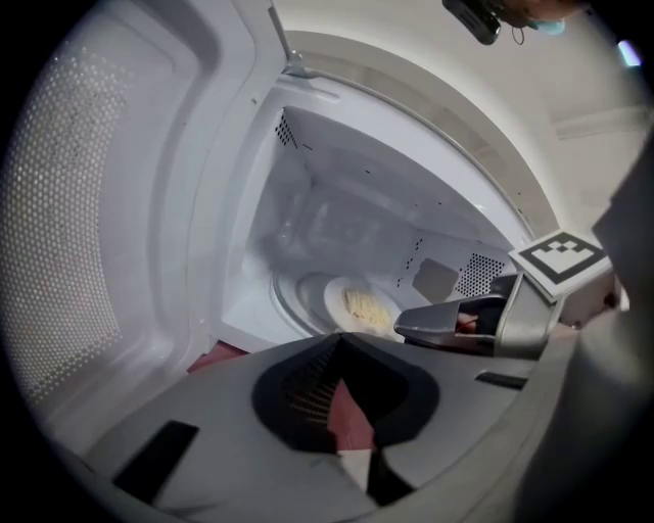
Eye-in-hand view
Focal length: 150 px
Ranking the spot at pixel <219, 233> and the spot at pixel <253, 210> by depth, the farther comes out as the spot at pixel <253, 210>.
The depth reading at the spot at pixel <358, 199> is 32 centimetres.
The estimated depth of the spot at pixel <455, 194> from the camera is 10 centimetres.
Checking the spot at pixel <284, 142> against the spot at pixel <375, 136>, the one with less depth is the spot at pixel <375, 136>.
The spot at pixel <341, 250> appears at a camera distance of 36 centimetres.
